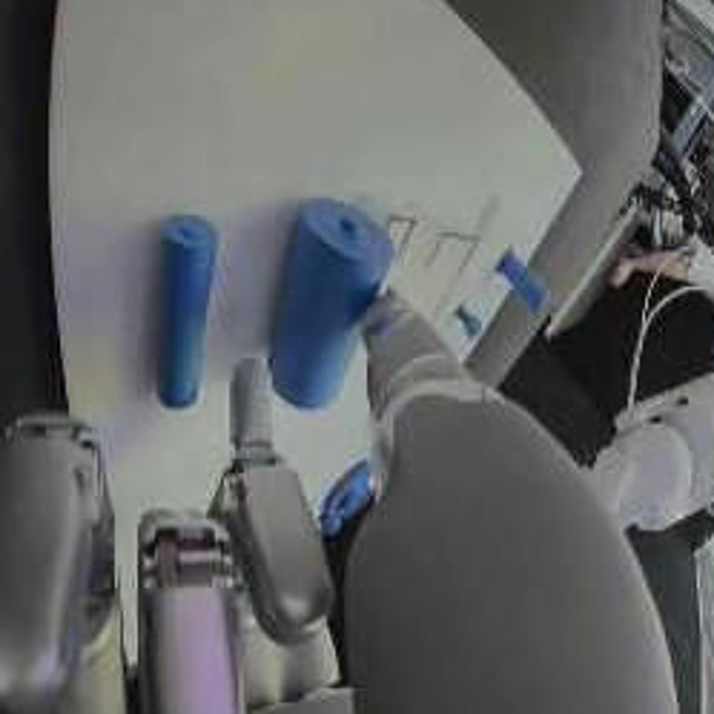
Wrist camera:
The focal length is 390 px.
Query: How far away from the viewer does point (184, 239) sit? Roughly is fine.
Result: about 0.09 metres
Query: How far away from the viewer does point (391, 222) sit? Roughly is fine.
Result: about 0.15 metres
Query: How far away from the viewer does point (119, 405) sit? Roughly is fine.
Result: about 0.12 metres
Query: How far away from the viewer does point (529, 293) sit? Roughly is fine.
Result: about 0.27 metres
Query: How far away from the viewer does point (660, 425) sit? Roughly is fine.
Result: about 0.34 metres
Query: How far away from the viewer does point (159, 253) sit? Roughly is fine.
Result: about 0.10 metres
